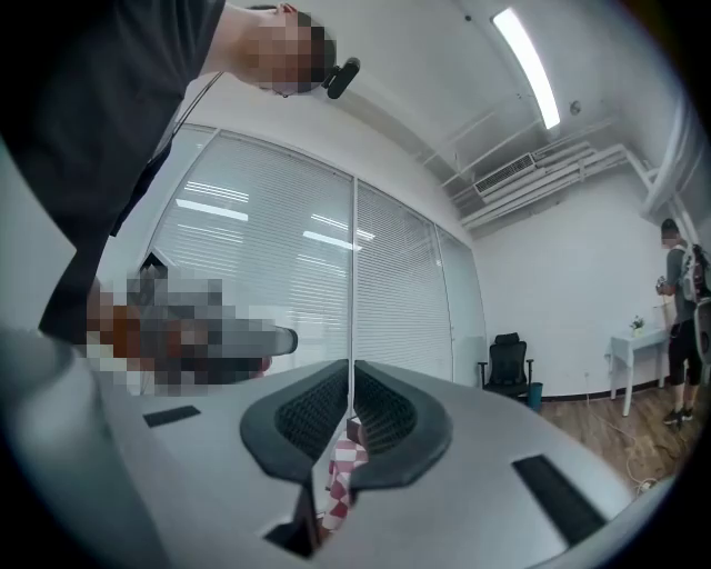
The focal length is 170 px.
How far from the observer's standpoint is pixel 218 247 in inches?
26.47

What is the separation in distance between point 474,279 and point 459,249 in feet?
1.73

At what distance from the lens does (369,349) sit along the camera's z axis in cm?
96.0

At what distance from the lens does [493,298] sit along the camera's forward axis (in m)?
2.13

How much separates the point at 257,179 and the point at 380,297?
3.563 feet

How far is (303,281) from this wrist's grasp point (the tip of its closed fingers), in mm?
801

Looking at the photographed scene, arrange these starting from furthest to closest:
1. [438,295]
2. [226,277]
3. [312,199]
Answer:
[438,295], [312,199], [226,277]

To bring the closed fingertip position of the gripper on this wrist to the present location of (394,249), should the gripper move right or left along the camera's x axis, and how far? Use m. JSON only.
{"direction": "right", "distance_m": 0.340}

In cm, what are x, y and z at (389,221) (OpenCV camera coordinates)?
(30.8, -50.0, 136.7)

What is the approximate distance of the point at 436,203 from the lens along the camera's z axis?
200.6cm

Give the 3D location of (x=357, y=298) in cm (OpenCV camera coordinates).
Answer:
(2.4, 10.8, 100.7)

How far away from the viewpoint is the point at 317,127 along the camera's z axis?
124.1 cm

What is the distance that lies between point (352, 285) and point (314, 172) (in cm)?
86.5

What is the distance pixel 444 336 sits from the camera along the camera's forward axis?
4.580 feet

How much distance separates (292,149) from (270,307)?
1.12 m

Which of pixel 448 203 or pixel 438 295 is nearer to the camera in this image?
pixel 438 295

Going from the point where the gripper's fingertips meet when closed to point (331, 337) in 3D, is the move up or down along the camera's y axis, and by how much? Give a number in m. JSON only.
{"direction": "down", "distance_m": 0.250}

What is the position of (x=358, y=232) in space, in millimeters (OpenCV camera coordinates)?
(35, -333, 1147)

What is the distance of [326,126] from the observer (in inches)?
51.52

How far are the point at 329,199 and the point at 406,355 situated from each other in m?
1.22

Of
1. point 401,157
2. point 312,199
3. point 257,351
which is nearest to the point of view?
point 257,351

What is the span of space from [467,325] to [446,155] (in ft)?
7.44

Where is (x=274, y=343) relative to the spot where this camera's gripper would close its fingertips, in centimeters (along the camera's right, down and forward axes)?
(-6.9, 0.9, 4.2)

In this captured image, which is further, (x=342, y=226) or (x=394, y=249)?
(x=394, y=249)

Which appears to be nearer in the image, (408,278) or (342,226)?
(342,226)

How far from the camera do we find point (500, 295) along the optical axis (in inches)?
80.90

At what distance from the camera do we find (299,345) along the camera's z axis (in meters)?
0.77
